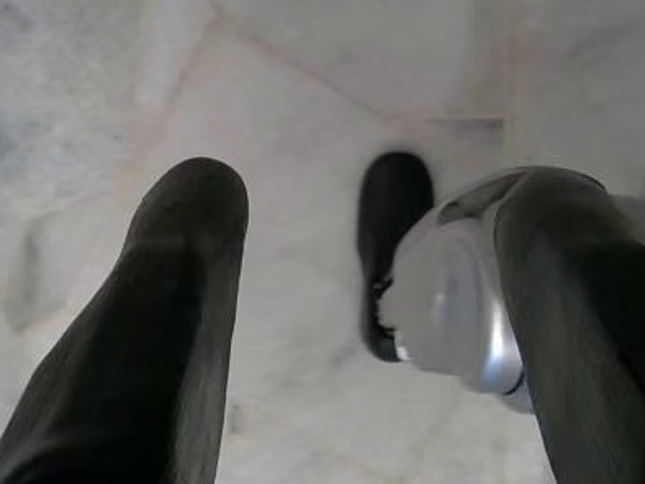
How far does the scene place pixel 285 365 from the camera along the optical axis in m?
0.662

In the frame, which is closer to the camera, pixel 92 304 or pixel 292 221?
pixel 92 304

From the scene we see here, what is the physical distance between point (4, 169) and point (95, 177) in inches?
3.40

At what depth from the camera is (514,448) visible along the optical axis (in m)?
0.686

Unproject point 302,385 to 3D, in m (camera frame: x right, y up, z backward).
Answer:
(-0.020, -0.139, -0.667)

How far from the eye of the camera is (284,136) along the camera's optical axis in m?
0.612

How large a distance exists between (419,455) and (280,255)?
0.246 m

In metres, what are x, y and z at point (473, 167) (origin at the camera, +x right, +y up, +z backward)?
(0.141, 0.069, -0.621)

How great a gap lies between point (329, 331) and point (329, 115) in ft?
0.678

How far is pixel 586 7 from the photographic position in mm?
590

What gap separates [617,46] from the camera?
0.599m

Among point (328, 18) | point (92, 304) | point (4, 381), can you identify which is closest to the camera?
point (92, 304)

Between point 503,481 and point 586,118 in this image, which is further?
point 503,481

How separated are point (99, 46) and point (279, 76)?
0.545 feet

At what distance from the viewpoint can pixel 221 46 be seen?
594mm

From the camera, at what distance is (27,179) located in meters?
0.624

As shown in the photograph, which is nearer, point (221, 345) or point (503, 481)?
point (221, 345)

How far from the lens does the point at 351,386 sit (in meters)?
0.668

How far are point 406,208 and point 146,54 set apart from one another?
276 mm

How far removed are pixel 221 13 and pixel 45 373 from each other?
570 millimetres

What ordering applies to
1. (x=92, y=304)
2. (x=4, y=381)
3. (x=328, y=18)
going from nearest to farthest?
(x=92, y=304) → (x=328, y=18) → (x=4, y=381)

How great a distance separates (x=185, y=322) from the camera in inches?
2.60

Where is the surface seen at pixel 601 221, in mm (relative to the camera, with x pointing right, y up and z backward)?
(35, 3, -84)
